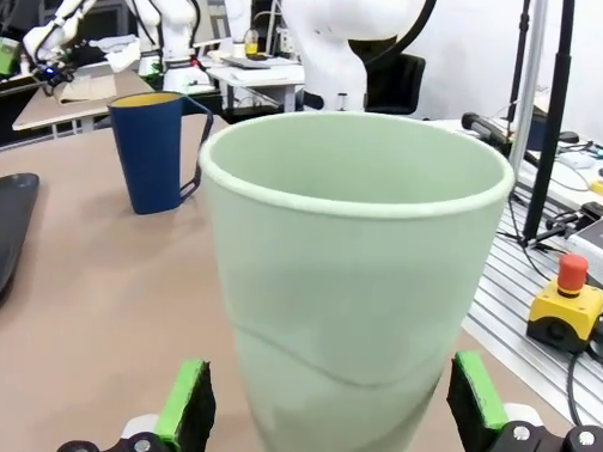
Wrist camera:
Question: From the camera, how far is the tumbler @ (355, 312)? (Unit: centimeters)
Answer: 9.4 centimeters

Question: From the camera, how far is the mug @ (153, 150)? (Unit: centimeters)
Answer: 40.8 centimeters

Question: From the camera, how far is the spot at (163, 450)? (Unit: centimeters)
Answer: 8.9 centimeters

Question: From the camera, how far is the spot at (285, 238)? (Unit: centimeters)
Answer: 8.8 centimeters

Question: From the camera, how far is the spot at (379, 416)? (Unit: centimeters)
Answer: 11.7 centimeters

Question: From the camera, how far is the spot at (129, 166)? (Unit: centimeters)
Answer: 41.7 centimeters

